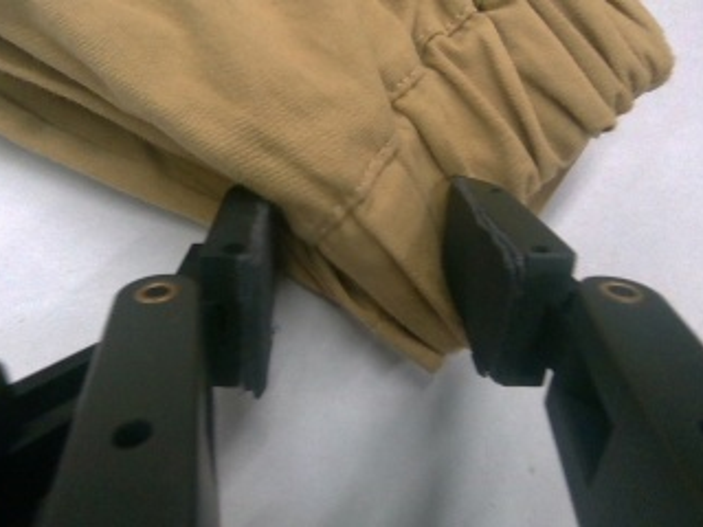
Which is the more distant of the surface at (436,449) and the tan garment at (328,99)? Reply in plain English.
The surface at (436,449) lies farther out.
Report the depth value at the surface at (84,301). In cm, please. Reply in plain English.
It's roughly 9.7 centimeters from the lens.
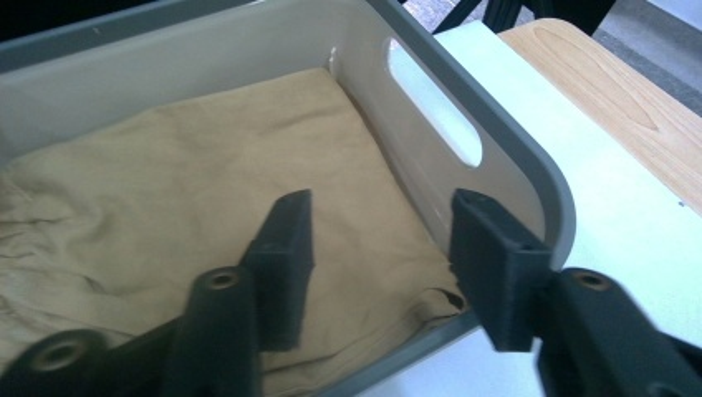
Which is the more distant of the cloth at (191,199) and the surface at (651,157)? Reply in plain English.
The surface at (651,157) lies farther out.
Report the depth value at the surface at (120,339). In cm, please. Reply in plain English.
It's roughly 14.3 centimeters from the lens.
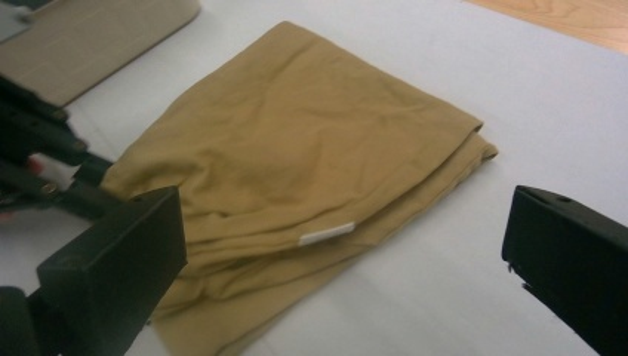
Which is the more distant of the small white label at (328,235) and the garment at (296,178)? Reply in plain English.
The garment lies farther out.
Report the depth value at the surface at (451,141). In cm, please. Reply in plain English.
It's roughly 18.9 centimeters from the lens.
